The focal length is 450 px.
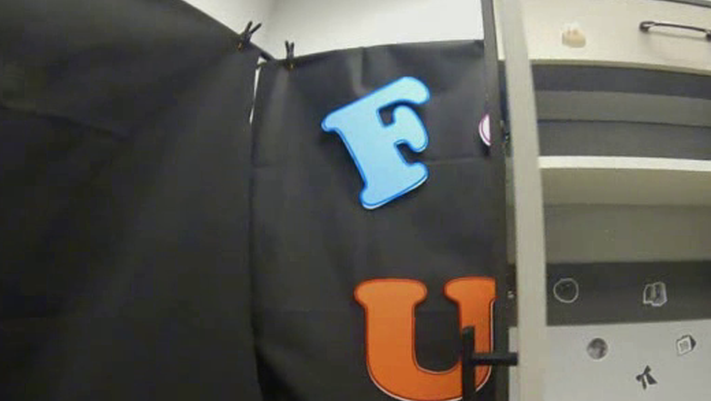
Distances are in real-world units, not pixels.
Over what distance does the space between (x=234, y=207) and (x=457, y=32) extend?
83.5cm

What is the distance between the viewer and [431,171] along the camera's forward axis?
0.94m

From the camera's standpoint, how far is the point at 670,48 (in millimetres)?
394

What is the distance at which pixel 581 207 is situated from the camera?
0.62 m

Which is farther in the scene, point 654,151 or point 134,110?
point 134,110

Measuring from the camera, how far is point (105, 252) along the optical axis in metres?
0.72

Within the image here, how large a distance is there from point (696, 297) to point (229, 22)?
1.64m

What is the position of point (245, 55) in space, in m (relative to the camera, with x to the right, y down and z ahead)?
(-0.308, -0.447, 1.097)

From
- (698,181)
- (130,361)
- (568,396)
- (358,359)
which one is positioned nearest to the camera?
(698,181)

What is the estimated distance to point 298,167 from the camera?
1.02 meters

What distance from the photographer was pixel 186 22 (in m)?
0.93

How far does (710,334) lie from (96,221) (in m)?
1.09

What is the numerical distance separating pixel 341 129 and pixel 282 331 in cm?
53.2

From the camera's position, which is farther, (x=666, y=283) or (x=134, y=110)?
(x=134, y=110)

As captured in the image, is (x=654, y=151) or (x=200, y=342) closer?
(x=654, y=151)

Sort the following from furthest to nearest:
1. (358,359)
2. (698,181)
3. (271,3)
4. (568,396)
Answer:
(271,3), (358,359), (568,396), (698,181)

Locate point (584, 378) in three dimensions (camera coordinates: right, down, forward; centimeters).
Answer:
(34.4, 30.0, 54.3)

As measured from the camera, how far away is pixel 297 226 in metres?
0.97

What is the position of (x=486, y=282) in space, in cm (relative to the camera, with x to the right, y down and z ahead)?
(26.3, 18.6, 83.9)

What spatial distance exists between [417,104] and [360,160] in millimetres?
198

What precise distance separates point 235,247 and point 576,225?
72.5cm

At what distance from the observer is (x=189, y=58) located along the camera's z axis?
3.083 ft

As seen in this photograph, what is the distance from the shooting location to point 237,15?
148.2 cm
